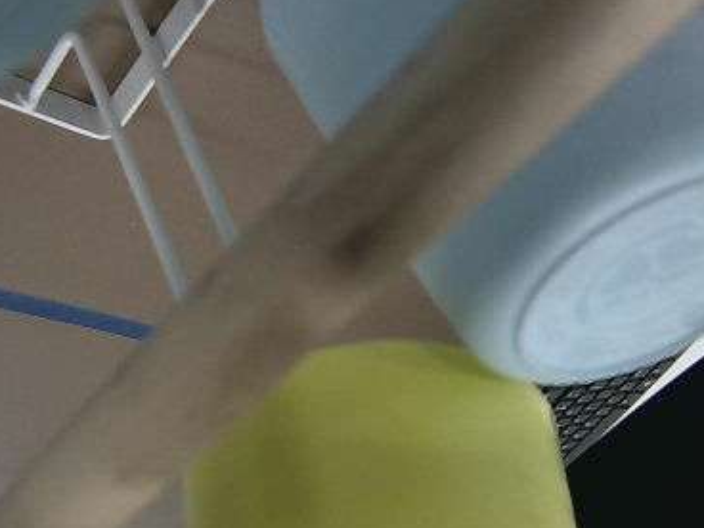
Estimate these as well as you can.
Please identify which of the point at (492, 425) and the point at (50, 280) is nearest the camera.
The point at (492, 425)

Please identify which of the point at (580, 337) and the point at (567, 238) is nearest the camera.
The point at (567, 238)

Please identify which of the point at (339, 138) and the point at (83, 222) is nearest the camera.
The point at (339, 138)

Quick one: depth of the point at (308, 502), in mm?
126 mm

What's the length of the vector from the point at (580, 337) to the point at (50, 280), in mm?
237 mm

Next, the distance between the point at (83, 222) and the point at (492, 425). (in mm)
210 mm

